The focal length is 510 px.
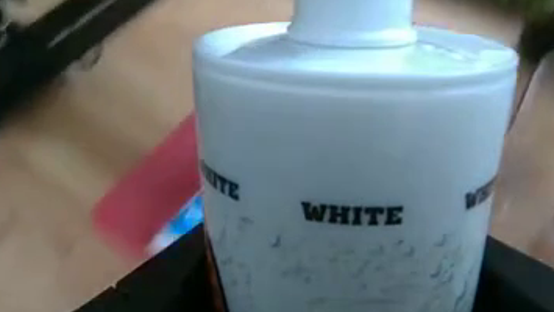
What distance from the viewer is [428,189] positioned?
0.214ft

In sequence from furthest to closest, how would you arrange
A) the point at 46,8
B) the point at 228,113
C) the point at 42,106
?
the point at 46,8 > the point at 42,106 > the point at 228,113

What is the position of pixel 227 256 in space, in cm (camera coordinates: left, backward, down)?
(0.7, -7.6, 1.5)

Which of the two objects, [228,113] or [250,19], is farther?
[250,19]

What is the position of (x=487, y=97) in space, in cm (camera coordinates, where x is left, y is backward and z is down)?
(-2.7, -6.3, -0.7)

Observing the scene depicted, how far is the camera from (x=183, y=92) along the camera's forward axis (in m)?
0.50

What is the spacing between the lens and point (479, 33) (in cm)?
49.9

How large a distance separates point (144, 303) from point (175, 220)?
295 mm

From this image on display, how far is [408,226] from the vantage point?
6.6cm

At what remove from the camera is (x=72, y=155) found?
1.523 feet

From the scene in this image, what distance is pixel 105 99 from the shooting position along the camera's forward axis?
1.658ft

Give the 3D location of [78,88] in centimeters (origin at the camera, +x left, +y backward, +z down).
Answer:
(20.2, -51.9, -6.9)

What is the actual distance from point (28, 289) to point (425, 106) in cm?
40.1

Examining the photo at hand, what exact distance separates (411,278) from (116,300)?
0.04 meters

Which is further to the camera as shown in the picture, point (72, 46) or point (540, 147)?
point (72, 46)

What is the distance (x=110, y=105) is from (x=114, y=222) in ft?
0.59

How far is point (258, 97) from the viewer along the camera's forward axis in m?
0.06

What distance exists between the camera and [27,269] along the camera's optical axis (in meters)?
0.40

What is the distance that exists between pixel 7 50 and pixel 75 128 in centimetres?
12.1

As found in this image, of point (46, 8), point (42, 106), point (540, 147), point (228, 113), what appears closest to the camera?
point (228, 113)

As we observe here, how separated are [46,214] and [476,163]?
16.73 inches

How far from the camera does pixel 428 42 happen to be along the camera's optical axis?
74 mm
